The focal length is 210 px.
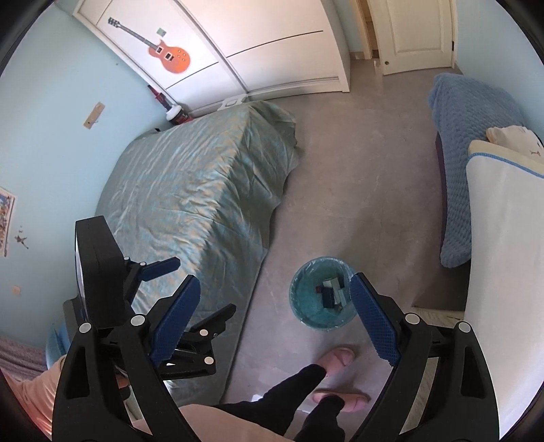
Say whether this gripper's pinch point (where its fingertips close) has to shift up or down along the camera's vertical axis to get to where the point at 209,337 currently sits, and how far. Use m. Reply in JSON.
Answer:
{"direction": "down", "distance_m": 0.057}

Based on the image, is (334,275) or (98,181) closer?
(334,275)

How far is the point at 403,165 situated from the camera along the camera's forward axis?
2.929ft

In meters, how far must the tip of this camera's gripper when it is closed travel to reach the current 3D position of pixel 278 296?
0.87

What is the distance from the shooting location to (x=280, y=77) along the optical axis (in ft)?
4.28

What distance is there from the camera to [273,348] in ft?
2.83

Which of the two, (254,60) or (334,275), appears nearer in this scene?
(334,275)

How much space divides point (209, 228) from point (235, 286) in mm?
288

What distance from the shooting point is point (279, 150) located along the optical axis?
96.3 centimetres

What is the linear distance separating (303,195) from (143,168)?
960 millimetres

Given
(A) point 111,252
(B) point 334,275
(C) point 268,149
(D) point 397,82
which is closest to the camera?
(A) point 111,252

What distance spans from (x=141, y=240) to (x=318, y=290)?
812 millimetres

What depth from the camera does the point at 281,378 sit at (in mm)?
795

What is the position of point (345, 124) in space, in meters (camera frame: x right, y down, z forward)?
(0.431, -0.608, 1.123)

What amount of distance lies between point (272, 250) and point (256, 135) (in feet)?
1.80

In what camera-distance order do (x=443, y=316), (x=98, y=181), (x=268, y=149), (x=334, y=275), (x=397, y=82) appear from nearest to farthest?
(x=443, y=316), (x=334, y=275), (x=268, y=149), (x=397, y=82), (x=98, y=181)

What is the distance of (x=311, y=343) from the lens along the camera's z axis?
2.646ft

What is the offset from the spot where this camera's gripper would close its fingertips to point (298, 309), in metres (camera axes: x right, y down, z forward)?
(0.077, 0.248, 0.523)

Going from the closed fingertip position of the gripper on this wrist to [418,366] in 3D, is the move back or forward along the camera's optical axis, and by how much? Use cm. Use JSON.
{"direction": "back", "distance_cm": 8.4}

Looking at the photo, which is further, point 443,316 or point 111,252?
point 443,316

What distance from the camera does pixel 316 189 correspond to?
1.05 metres

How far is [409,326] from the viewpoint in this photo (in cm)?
6.4

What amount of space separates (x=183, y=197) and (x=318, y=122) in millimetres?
952

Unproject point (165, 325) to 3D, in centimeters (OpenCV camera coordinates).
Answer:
(-4.6, 4.3, 7.2)

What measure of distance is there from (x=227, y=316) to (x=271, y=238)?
88.1 centimetres

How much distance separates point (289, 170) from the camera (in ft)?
3.52

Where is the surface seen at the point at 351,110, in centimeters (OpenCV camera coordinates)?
(49.3, -73.0, 114.4)
